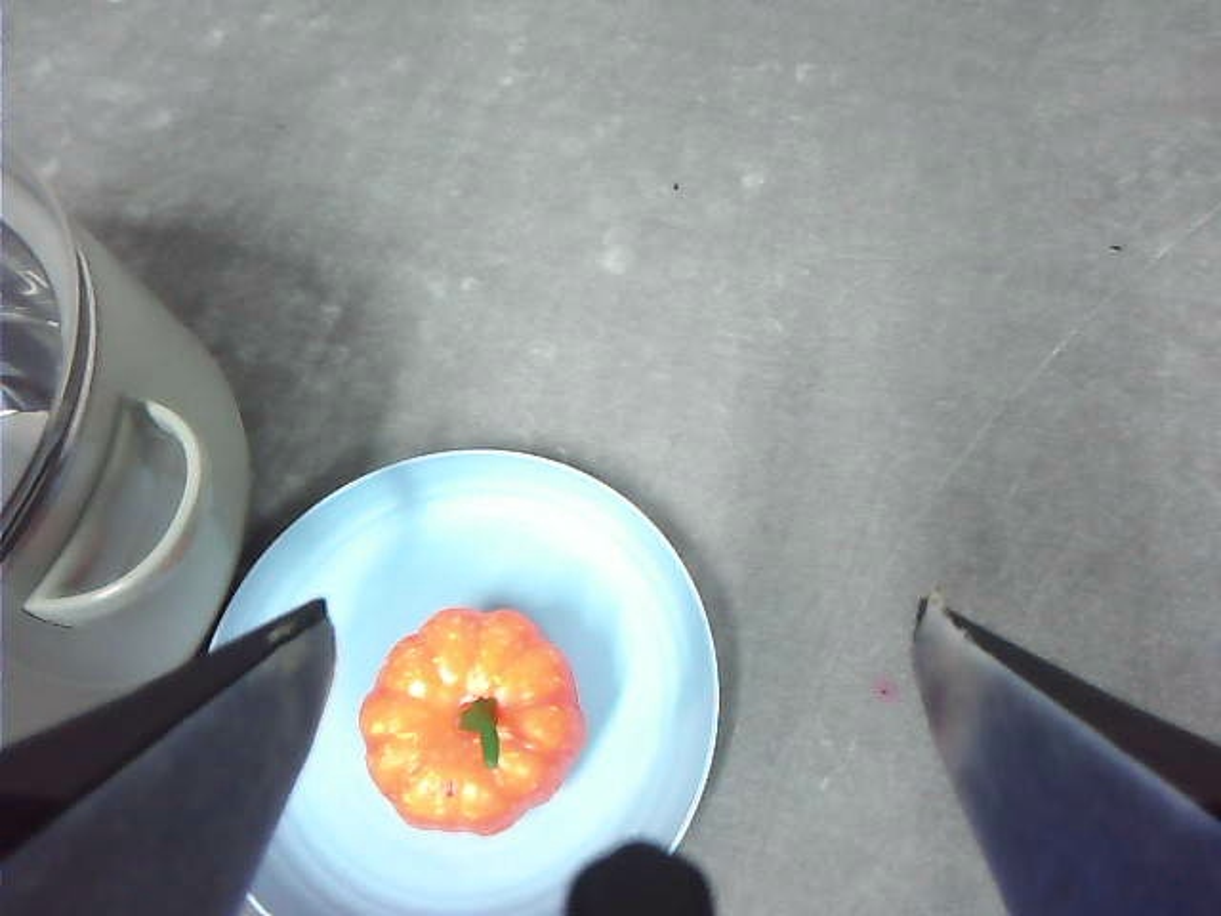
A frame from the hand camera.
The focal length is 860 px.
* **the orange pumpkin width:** 7.3 cm
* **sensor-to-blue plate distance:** 37.6 cm
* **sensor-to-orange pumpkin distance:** 29.0 cm
